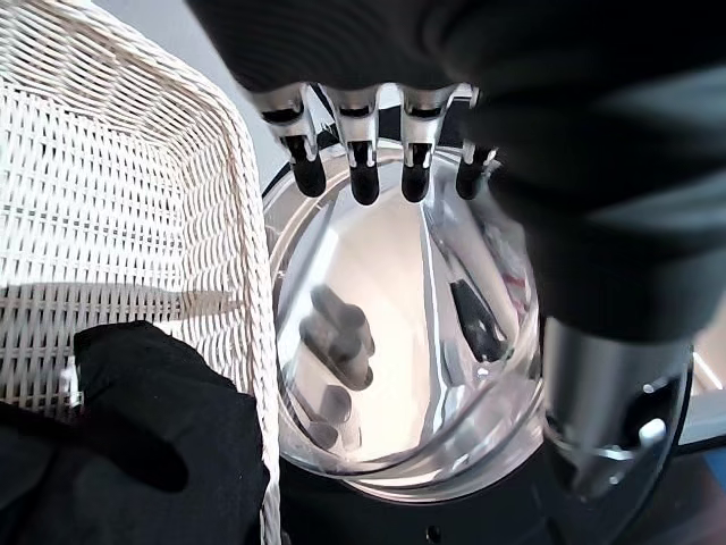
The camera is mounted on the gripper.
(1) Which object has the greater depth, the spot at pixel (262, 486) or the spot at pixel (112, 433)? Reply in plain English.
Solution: Of the spot at pixel (262, 486) and the spot at pixel (112, 433), the more distant from the viewpoint is the spot at pixel (262, 486).
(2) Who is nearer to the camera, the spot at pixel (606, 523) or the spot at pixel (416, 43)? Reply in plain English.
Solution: In this photo, of the spot at pixel (606, 523) and the spot at pixel (416, 43), the one closer to the camera is the spot at pixel (416, 43).
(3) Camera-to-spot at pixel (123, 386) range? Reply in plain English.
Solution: From the lens, the spot at pixel (123, 386) is about 172 millimetres away.
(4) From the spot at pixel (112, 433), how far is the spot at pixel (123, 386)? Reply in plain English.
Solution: Measured point to point, the spot at pixel (112, 433) and the spot at pixel (123, 386) are 24 millimetres apart.
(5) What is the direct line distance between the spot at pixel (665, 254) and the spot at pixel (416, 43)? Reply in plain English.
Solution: The segment joining the spot at pixel (665, 254) and the spot at pixel (416, 43) has a length of 52 millimetres.
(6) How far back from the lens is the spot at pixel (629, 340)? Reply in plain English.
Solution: The depth at the spot at pixel (629, 340) is 61 millimetres.
